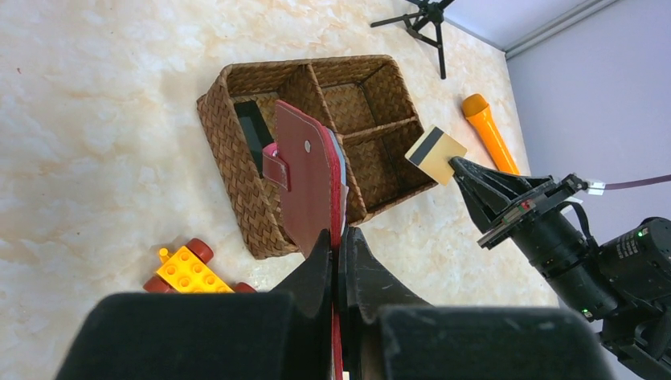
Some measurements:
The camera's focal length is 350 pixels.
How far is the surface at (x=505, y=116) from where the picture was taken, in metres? 0.801 m
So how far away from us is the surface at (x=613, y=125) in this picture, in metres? 0.724 m
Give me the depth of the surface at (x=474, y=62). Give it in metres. 0.775 m
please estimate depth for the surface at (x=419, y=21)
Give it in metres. 0.630 m
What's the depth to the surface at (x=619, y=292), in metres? 0.313 m
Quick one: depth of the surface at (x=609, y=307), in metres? 0.314 m
